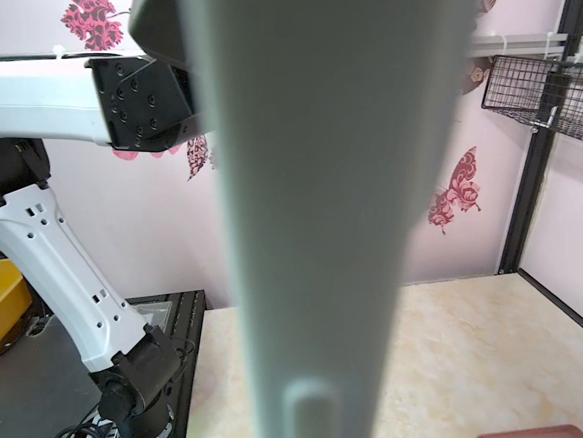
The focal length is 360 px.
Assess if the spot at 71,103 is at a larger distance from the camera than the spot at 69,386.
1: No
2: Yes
1
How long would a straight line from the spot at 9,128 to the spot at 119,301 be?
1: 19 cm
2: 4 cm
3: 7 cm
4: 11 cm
1
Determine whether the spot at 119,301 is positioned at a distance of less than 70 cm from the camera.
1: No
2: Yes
2
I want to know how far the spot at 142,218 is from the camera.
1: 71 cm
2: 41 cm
1
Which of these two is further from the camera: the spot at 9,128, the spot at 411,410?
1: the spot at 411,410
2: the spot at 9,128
1
